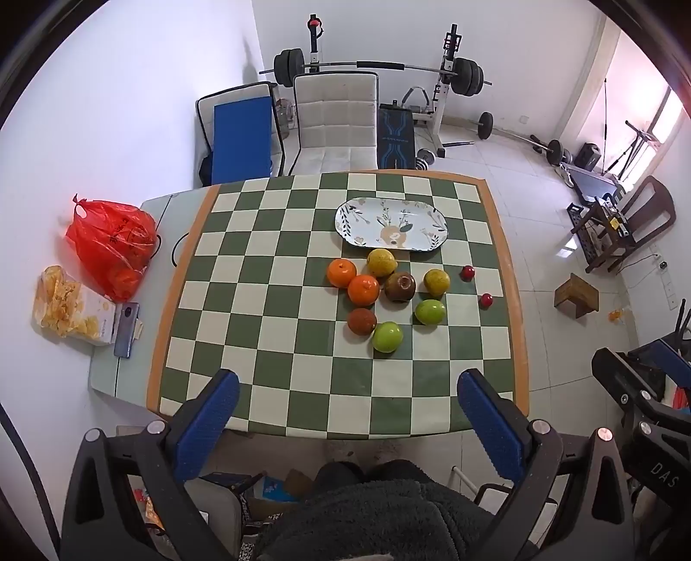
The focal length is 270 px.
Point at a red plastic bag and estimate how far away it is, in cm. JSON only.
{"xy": [125, 256], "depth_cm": 53.6}
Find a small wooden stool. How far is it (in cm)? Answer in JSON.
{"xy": [572, 291], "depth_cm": 113.3}
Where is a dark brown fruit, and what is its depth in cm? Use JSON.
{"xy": [399, 287], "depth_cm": 52.3}
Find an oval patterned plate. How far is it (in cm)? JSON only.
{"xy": [368, 222], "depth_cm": 64.4}
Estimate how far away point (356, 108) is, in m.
1.055
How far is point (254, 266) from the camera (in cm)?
61.0
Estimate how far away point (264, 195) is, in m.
0.705
